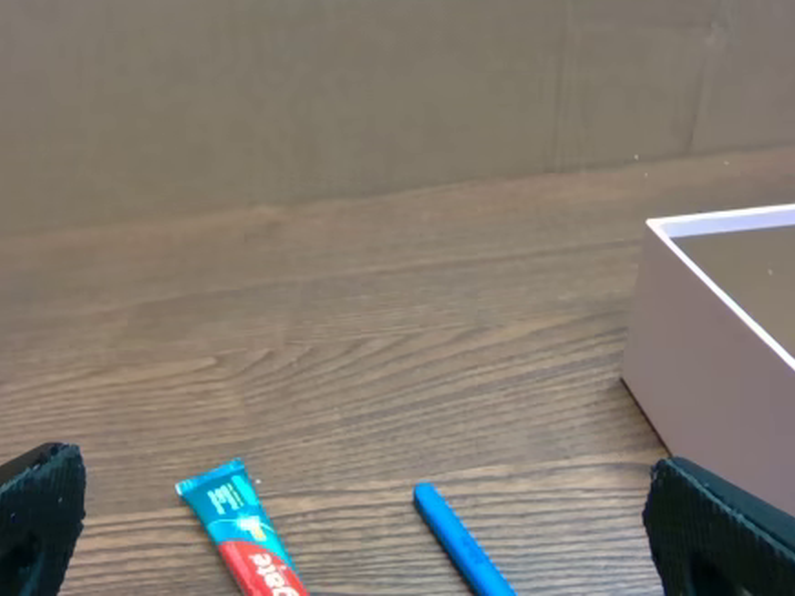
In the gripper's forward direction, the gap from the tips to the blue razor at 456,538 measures 106 mm.
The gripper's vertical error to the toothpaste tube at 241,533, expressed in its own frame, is 147 mm down.
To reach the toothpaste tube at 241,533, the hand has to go left.
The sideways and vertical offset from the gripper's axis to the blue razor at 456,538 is 41 mm right and 143 mm down.
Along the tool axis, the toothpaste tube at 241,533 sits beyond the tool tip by 112 mm.
